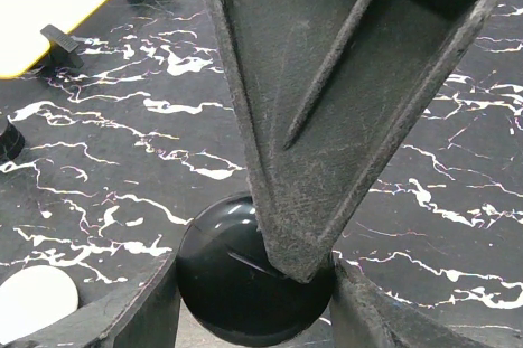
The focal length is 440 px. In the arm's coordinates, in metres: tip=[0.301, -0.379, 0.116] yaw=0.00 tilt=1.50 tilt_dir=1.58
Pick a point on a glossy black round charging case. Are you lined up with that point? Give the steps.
Glossy black round charging case: pixel (230, 295)
Going straight down, the gripper lands at: (255, 270)
Gap right in the picture ≈ -0.006 m
Gap up in the picture ≈ -0.016 m
Picture right, in the arm's axes = (cos(yaw), sin(yaw)) = (cos(0.00), sin(0.00)) = (1.000, 0.000)
Picture up, in the arm's axes = (-sin(yaw), cos(yaw)) = (0.000, 1.000)
Move = gap right * picture right + gap up * picture up = -0.006 * (1.000, 0.000) + (-0.016) * (0.000, 1.000) = (-0.006, -0.016) m
Goal = tip + move = (0.301, -0.379) + (-0.006, -0.016) = (0.295, -0.395) m
Distance to move = sqrt((-0.006)^2 + (-0.016)^2) = 0.017 m
Lined up (within 0.02 m)? 0.017 < 0.02, so yes
